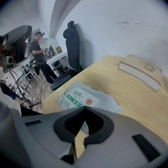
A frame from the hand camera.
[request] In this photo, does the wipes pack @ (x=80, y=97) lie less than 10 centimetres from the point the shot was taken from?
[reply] no
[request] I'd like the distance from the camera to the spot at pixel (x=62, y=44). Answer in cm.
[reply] It's roughly 111.6 centimetres from the lens.
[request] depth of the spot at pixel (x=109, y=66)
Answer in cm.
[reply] It's about 27.3 centimetres away.
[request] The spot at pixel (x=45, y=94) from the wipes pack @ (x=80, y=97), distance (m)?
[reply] Somewhere around 2.046 metres.
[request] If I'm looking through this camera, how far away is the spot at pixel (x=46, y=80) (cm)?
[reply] It's 228.3 centimetres away.
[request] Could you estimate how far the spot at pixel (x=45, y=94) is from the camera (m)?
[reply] Approximately 1.570 metres.
